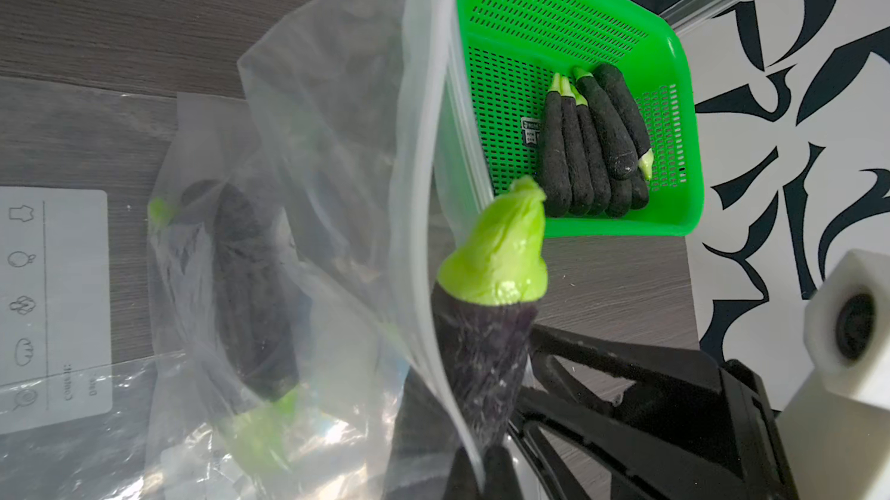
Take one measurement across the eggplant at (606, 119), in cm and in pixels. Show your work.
True size ~ 13.7 cm
Edges: (589, 72), (628, 178)
Size in pixels = sqrt((628 - 589)**2 + (178 - 72)**2) = 113 px
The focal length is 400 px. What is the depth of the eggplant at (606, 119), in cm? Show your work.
Distance = focal length * true size / size in pixels = 400 * 13.7 / 113 = 48.5 cm
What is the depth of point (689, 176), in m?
0.517
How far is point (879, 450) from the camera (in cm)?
11.1
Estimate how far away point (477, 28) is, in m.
0.439
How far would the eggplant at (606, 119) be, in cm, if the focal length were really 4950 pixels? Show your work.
Distance = focal length * true size / size in pixels = 4950 * 13.7 / 113 = 600.1 cm
